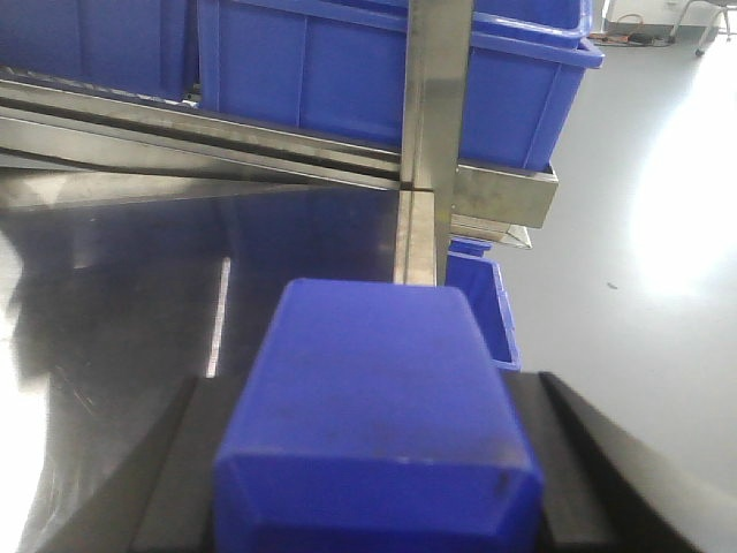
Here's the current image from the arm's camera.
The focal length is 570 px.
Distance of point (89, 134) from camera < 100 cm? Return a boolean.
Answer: true
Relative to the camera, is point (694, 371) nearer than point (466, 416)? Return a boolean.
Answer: false
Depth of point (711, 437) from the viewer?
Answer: About 129.0 cm.
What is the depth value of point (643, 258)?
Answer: About 191.5 cm.
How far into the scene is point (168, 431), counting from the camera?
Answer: That's 9.3 cm.
